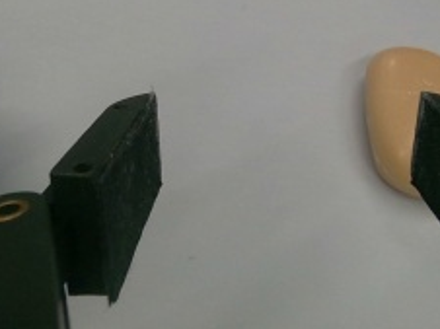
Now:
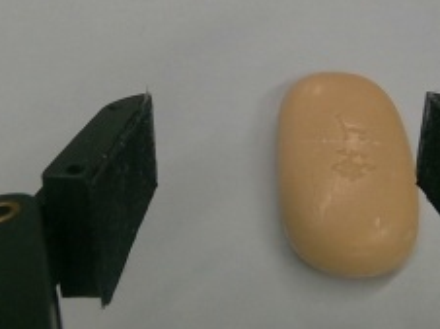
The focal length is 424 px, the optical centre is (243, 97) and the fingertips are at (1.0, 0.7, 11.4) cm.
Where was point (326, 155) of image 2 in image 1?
[404, 116]
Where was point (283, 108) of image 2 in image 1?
[367, 76]
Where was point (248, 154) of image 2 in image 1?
[334, 113]
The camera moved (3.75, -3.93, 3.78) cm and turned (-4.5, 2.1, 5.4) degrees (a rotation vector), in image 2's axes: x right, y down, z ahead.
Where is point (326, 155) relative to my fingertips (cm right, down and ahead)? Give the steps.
Match in image 1: (404, 116)
Lens distortion: small
With the camera's turn undone = (404, 116) rotated by (4.5, -2.1, -5.4) degrees = (386, 68)
Disparity in y = 68 - 155 = -87 px
Pixels from centre = 68 - 97 = -29 px
Depth = (focal length · move down - pixels from centre · move ahead) / disparity = (424 · (-3.93) - (-29) · 3.78) / (-87) = (-1666.32 - (-109.62)) / (-87) = -1556.7 / (-87) = 17.9 cm
Right of the camera = (x - centre x) · depth / focal length = (326 - 243) · 17.9 / 424 = 3.5 cm
Down from the camera = (y - centre y) · depth / focal length = (155 - 97) · 17.9 / 424 = 2.4 cm
From the fingertips = (right, down, depth) - fingertips = (3.5, 2.4, 17.9) - (1.0, 0.7, 11.4) = (2.5, 1.7, 6.5) cm
Would closing now pinch that exact spot? no
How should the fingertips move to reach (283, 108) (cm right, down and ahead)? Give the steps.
Match in image 1: (367, 76)
Lens distortion: small
With the camera's turn undone = (367, 76) rotated by (4.5, -2.1, -5.4) degrees = (347, 32)
Disparity in y = 32 - 108 = -76 px
Pixels from centre = 32 - 97 = -65 px
Depth = (focal length · move down - pixels from centre · move ahead) / disparity = (424 · (-3.93) - (-65) · 3.78) / (-76) = (-1666.32 - (-245.7)) / (-76) = -1420.62 / (-76) = 18.7 cm
Right of the camera = (x - centre x) · depth / focal length = (283 - 243) · 18.7 / 424 = 1.8 cm
Down from the camera = (y - centre y) · depth / focal length = (108 - 97) · 18.7 / 424 = 0.5 cm
From the fingertips = (right, down, depth) - fingertips = (1.8, 0.5, 18.7) - (1.0, 0.7, 11.4) = (0.8, -0.2, 7.3) cm
Would closing now pinch that exact spot? no
